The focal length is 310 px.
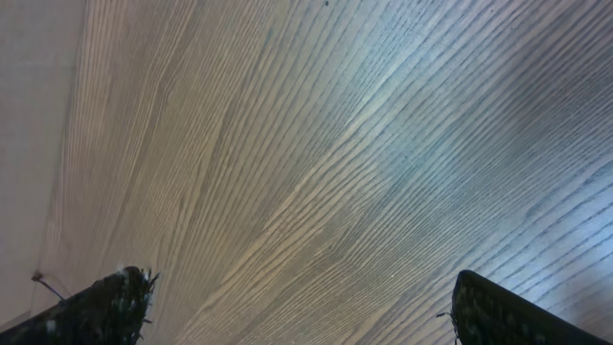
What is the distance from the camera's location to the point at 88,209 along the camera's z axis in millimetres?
570

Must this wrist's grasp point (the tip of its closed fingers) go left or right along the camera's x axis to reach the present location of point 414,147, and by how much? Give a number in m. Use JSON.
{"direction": "right", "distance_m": 0.101}

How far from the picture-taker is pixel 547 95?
9.08 inches

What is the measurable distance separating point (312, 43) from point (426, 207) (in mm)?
190

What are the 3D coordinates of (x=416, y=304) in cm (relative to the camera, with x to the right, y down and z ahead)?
(12.1, 14.3, 33.2)

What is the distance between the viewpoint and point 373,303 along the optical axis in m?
0.356

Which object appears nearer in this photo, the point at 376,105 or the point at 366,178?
the point at 376,105

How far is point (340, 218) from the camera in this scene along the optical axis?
1.116 feet

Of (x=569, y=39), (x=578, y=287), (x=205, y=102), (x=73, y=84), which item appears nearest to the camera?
(x=569, y=39)

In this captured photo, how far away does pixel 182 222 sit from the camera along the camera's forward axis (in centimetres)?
46.2

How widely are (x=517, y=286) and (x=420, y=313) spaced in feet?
0.329

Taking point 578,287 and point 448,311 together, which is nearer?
point 578,287

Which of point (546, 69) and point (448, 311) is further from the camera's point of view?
point (448, 311)

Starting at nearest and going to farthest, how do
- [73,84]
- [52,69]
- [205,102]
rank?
[205,102] → [52,69] → [73,84]

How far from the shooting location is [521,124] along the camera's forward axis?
0.243 meters

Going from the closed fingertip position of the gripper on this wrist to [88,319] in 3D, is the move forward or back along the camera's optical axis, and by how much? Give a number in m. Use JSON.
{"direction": "back", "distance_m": 0.027}

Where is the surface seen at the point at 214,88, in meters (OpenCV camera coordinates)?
(-0.105, -0.097, 0.363)

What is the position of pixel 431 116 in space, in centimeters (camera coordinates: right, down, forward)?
(11.1, -4.8, 27.0)

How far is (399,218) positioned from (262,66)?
21.1 centimetres

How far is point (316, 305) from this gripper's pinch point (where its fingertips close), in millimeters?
329

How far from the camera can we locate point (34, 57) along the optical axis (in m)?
0.415

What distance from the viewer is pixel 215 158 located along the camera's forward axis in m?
0.395

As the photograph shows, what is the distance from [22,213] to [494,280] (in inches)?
30.90

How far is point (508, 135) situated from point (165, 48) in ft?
1.239

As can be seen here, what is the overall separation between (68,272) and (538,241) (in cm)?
86.2

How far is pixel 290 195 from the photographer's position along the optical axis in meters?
0.361

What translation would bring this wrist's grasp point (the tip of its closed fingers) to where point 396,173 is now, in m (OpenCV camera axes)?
(0.089, -0.032, 0.204)
